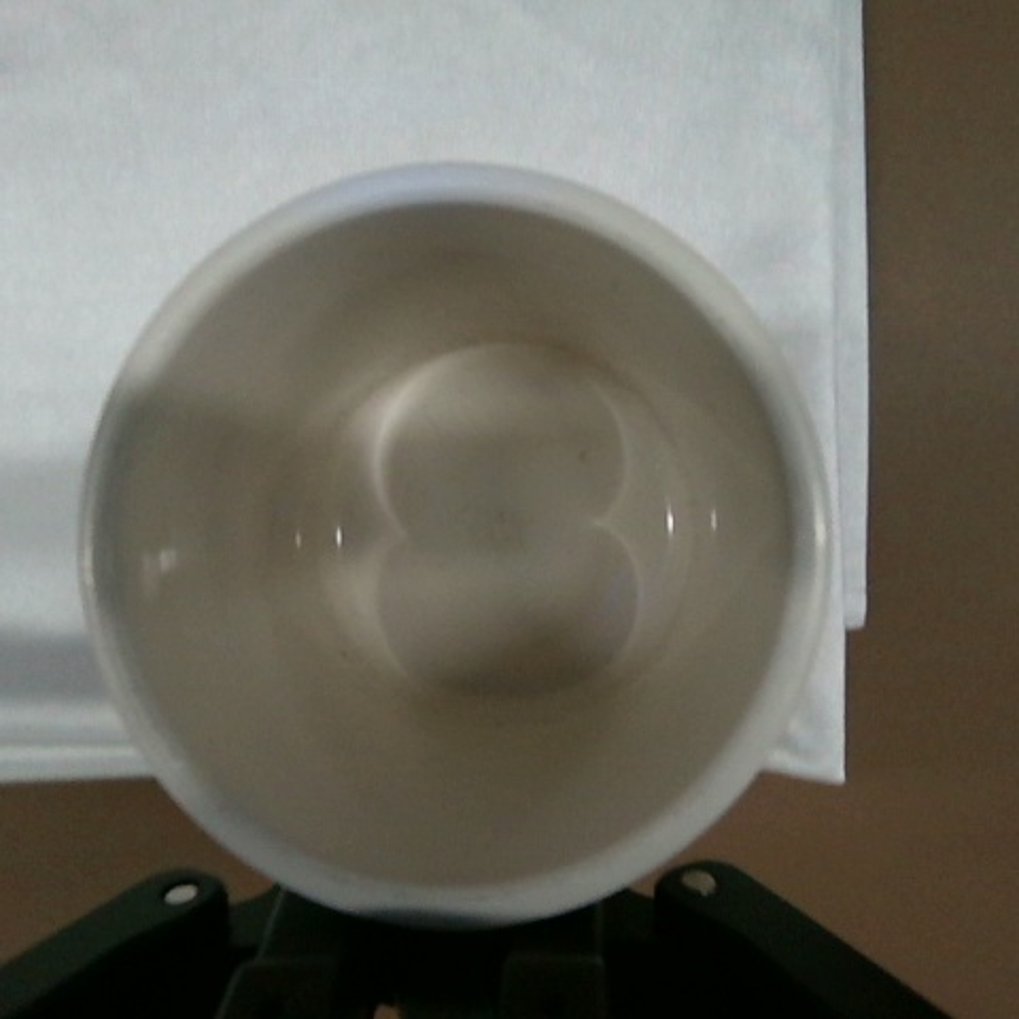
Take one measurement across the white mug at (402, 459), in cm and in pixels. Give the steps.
Real size ≈ 10.2 cm
Opposite edges: (260, 222), (649, 870)
Size in pixels = sqrt((649 - 260)^2 + (870 - 222)^2) = 756 px
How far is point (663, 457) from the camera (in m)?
0.176
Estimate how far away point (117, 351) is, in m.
0.236
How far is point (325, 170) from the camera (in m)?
0.229
